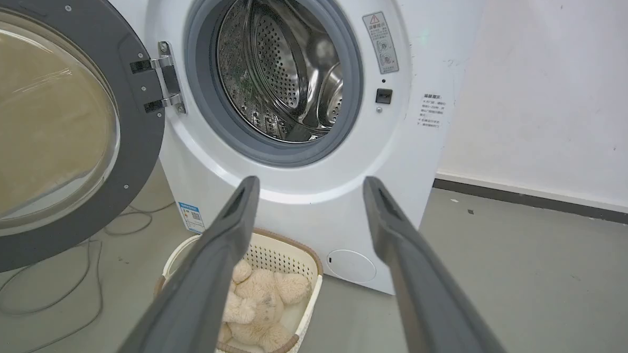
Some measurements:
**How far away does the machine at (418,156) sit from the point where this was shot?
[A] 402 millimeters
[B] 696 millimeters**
[A] 402 millimeters

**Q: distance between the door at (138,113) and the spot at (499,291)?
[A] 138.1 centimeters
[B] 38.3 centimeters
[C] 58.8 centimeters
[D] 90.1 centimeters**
[D] 90.1 centimeters

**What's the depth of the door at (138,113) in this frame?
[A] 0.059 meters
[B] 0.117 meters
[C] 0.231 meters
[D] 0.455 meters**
[D] 0.455 meters

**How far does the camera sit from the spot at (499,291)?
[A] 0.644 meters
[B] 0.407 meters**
[A] 0.644 meters

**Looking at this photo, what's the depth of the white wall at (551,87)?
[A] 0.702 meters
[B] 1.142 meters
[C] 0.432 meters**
[A] 0.702 meters

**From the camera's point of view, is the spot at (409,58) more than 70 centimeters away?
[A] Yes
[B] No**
[B] No

